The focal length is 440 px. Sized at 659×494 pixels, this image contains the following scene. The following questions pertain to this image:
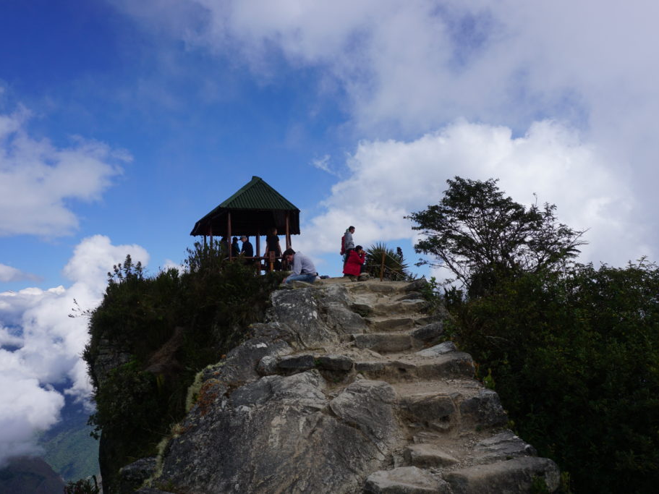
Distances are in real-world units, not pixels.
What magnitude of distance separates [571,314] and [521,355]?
1011 millimetres

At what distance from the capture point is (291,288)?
29.2 feet

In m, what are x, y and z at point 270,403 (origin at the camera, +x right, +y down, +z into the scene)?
(-0.69, 1.83, 5.09)

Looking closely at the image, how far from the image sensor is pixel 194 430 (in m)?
5.06

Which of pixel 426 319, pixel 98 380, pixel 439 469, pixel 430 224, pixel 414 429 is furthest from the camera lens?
pixel 430 224

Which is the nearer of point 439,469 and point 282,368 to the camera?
point 439,469

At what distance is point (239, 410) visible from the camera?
508 cm

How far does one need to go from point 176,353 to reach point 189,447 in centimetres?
343

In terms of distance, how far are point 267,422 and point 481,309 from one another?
13.4 ft

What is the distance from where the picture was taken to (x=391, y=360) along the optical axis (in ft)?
20.0

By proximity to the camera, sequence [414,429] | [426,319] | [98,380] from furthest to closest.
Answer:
[98,380]
[426,319]
[414,429]

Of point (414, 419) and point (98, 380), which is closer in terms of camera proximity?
point (414, 419)

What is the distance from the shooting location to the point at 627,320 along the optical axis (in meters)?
6.00

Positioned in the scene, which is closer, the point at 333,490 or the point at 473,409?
the point at 333,490

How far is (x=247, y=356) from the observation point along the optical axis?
628 cm

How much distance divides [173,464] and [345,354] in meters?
2.73

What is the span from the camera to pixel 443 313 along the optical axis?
298 inches

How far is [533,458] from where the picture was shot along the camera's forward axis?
403 centimetres

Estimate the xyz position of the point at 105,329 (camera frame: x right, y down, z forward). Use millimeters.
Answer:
(-5360, 1977, 10328)

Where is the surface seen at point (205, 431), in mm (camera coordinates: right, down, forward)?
(-1426, 2128, 4998)

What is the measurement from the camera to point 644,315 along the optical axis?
20.2 ft

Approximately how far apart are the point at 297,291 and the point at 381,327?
5.76 feet

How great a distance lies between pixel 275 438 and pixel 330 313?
3.28 meters
